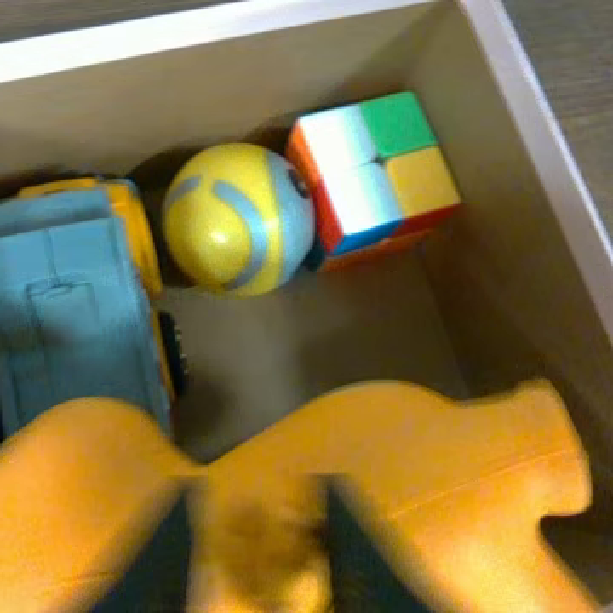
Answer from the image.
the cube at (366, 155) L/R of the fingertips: Right.
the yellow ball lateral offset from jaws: Left by 8 millimetres.
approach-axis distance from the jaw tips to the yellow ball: 115 millimetres.
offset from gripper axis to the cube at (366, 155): Right by 39 millimetres; up by 32 millimetres.
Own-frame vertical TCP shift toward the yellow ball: Up.
